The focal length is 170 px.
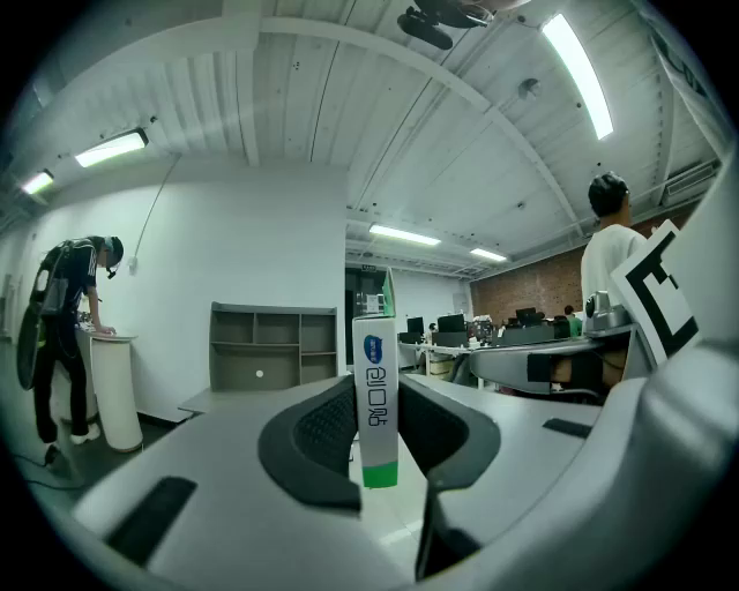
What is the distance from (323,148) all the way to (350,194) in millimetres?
747

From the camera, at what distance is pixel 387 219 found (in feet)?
8.724

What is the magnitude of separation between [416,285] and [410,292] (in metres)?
0.293

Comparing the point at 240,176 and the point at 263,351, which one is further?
the point at 240,176

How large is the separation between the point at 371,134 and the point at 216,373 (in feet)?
7.517

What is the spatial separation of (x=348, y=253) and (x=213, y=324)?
318.2 cm

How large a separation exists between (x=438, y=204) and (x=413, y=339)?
2693mm

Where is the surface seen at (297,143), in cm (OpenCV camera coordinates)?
(-70.4, -142.6, 129.9)

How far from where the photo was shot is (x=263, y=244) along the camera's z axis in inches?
47.92

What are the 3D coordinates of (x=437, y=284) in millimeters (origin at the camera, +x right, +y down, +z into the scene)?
(2022, -231, 5131)

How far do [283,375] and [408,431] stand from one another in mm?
1319

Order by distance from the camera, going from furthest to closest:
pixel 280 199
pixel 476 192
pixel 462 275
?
pixel 462 275 → pixel 476 192 → pixel 280 199

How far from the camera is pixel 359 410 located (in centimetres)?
9.2

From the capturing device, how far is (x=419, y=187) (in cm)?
200.1

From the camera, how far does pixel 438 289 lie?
5119mm

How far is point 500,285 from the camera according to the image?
15.240 ft

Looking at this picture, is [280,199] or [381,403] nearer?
[381,403]

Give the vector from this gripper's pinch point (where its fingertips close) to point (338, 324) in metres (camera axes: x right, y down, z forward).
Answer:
(-0.258, 0.204, 1.228)

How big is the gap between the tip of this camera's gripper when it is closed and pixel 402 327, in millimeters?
4541

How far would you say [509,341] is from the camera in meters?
1.767

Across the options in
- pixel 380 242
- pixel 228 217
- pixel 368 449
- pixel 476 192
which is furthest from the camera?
pixel 380 242

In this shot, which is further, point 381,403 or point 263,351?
point 263,351

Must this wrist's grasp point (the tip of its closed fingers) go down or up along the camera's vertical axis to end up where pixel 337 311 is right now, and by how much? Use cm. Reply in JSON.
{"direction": "down", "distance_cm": 8.5}

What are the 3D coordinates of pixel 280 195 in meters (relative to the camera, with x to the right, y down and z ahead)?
(-0.804, -0.857, 1.331)

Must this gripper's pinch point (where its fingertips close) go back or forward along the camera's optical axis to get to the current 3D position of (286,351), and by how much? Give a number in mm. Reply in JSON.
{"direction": "forward", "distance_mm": 1042}

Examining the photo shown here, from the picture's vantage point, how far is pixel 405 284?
4.767m

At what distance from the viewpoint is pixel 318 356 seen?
1231 mm
